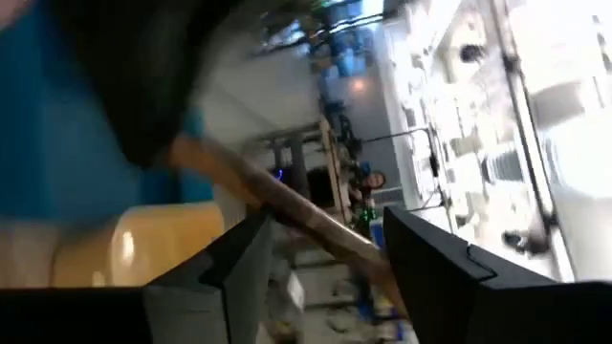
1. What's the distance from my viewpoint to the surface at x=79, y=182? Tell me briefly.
I'd say 0.35 metres.
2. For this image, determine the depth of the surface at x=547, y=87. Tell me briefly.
Maybe 2.48 metres.
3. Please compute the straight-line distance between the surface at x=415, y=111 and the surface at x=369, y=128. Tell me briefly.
Estimated: 0.56 metres.
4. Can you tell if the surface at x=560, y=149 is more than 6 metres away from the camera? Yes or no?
No.
